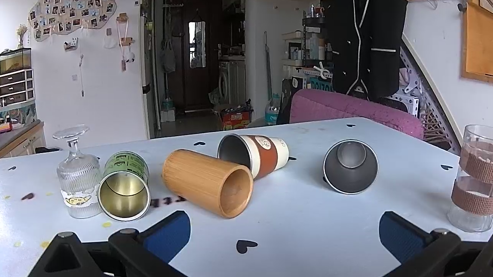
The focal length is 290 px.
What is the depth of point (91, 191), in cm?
33.2
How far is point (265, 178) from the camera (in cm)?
47.8
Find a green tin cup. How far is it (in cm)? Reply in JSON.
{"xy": [124, 198], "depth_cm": 34.9}
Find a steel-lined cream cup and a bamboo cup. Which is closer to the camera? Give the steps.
Steel-lined cream cup: pixel (262, 155), depth ≈ 44.1 cm
Bamboo cup: pixel (220, 186), depth ≈ 33.5 cm
Comparison: 33.5 < 44.1
Closer: bamboo cup
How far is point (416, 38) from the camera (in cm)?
83.1
